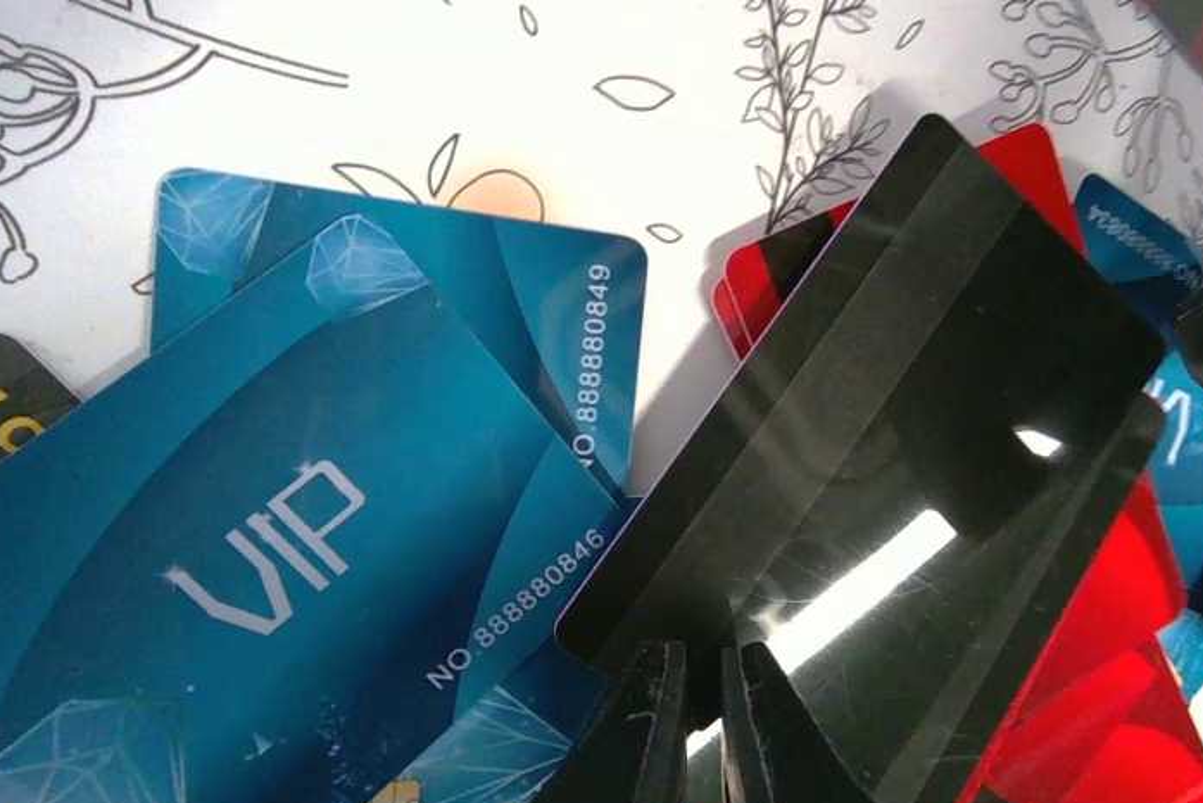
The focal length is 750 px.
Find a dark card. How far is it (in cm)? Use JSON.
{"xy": [16, 398], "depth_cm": 7.6}
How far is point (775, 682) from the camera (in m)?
0.078
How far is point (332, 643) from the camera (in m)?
0.087
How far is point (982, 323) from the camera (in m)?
0.104
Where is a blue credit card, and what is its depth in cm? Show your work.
Pixel: (280, 551)
Opposite edges: (117, 381), (398, 772)
Size in the image = sqrt((398 - 117)^2 + (772 - 381)^2) = 481 px
Physical size: about 5.5 cm
Depth = focal length * physical size / size in the image = 750 * 5.5 / 481 = 8.6 cm
